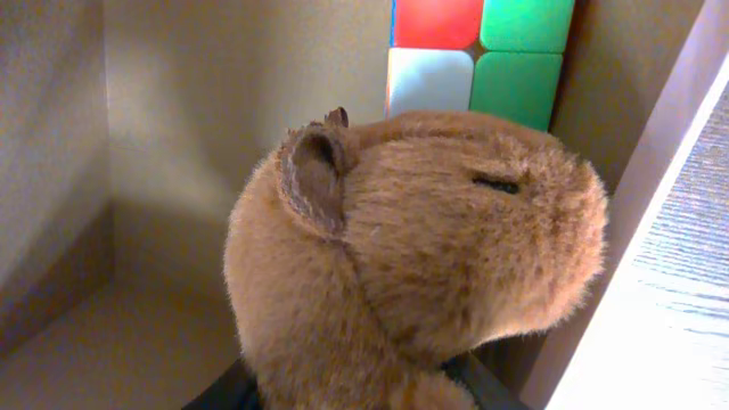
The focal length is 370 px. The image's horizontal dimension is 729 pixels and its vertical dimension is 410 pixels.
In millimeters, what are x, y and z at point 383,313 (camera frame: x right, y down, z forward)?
(4, 19, 65)

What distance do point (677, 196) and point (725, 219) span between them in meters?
0.025

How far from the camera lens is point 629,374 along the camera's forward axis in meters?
0.202

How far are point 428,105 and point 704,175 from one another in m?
0.143

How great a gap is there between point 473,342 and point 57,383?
0.560 ft

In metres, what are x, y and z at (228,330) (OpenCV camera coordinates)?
(-0.070, 0.067, 0.193)

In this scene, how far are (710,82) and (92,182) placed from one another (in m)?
0.227

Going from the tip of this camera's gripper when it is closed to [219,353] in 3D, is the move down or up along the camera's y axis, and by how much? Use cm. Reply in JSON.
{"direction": "down", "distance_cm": 3.8}

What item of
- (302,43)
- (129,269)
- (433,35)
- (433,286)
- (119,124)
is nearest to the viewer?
(433,286)

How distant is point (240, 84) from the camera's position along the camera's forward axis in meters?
0.168

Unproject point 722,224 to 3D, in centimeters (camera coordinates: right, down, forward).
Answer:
(16.8, 1.0, 17.0)

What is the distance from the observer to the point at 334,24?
0.511ft

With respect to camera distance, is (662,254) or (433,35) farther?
(662,254)

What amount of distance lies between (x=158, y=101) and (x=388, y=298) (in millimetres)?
162

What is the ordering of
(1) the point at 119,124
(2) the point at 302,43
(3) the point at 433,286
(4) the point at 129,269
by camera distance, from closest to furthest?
(3) the point at 433,286 < (2) the point at 302,43 < (1) the point at 119,124 < (4) the point at 129,269

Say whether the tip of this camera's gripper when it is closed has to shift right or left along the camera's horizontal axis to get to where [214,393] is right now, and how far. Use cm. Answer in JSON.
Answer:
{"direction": "left", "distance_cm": 2.3}

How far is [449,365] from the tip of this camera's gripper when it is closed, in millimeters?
31

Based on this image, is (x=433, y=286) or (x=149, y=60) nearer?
(x=433, y=286)

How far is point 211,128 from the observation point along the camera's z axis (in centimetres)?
17.6

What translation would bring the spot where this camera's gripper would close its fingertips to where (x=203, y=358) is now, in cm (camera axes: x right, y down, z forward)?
(-7.4, 3.8, 7.9)

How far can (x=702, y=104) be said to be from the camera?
0.061 m

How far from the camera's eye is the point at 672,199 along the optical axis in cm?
16.8

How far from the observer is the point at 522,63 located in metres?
0.105

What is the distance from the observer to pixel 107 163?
187mm

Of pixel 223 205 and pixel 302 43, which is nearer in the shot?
pixel 302 43

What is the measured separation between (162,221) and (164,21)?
3.85 inches

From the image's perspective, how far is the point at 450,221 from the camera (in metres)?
0.068
